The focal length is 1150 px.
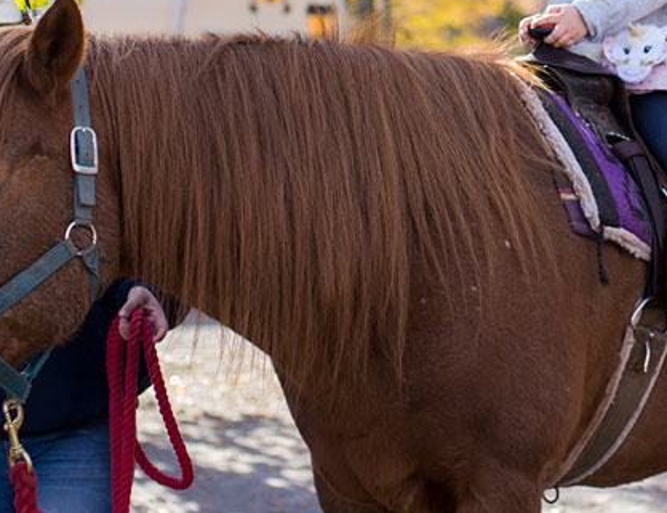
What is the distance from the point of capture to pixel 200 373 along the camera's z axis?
30.7 ft

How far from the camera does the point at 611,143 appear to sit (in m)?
2.78

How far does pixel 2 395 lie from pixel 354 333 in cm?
80

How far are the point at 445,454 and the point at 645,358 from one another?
61cm

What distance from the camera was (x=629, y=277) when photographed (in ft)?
8.62

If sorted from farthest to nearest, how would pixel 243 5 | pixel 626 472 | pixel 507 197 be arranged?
1. pixel 243 5
2. pixel 626 472
3. pixel 507 197

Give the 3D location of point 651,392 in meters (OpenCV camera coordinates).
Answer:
(0.77, 0.33, 2.80)

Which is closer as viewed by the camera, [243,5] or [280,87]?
[280,87]

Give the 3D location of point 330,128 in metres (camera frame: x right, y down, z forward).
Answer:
(-0.01, -0.26, 2.33)

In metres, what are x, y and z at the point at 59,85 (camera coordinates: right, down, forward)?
(-0.48, -0.30, 2.05)

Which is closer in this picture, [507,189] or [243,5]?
[507,189]

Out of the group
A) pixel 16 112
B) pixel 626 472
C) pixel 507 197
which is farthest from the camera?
pixel 626 472

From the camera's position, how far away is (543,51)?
111 inches

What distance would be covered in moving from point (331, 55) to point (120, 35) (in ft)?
1.44

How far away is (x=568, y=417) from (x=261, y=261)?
749 mm

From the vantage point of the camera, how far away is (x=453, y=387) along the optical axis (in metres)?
2.34

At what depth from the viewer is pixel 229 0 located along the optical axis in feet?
46.7

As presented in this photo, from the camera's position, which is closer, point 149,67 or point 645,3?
point 149,67

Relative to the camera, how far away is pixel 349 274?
7.49 ft

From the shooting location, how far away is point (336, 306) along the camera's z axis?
2.30m

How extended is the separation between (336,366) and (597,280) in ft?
2.09

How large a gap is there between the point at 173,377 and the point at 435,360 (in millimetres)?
7016

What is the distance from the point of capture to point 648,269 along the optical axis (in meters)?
2.66
